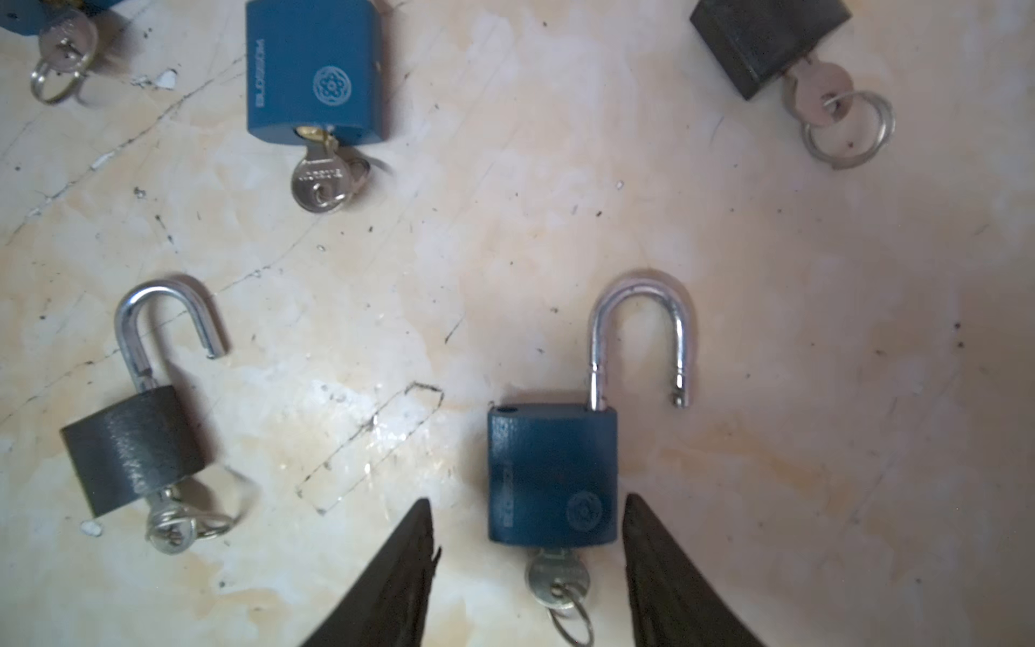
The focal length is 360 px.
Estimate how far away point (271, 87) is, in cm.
10.1
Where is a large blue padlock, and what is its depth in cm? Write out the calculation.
Pixel: (314, 41)
Edges: (247, 72), (380, 72)
Size in the image = 380 - 247 = 133 px
True size ≈ 3.7 cm
Depth = focal length * true size / size in the image = 360 * 3.7 / 133 = 10.0 cm
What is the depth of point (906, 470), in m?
0.108
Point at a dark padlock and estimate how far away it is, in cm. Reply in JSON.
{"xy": [135, 450], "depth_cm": 10.8}
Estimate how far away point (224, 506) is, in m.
0.120
